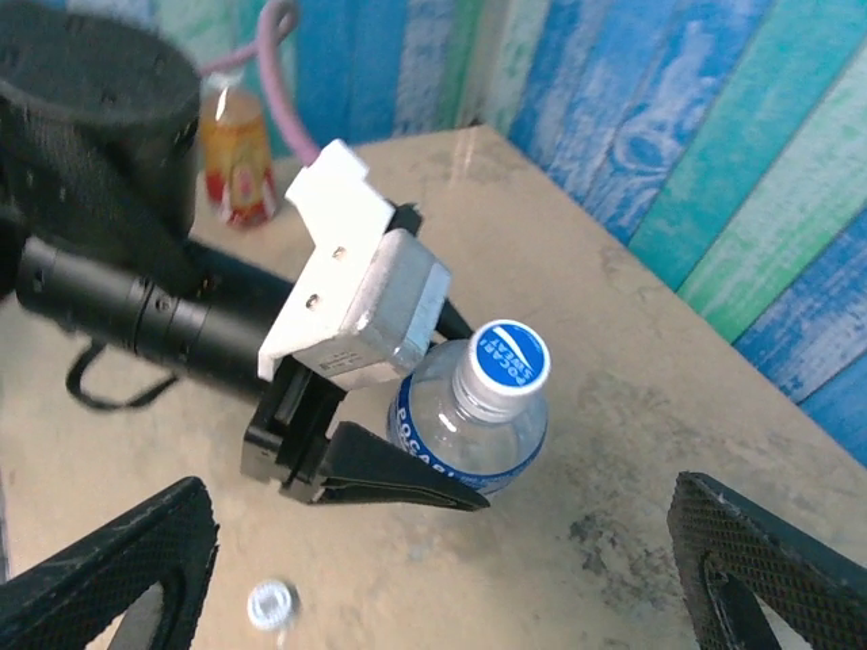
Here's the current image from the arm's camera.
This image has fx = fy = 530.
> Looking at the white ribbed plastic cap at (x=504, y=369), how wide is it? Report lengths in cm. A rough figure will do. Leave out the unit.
3
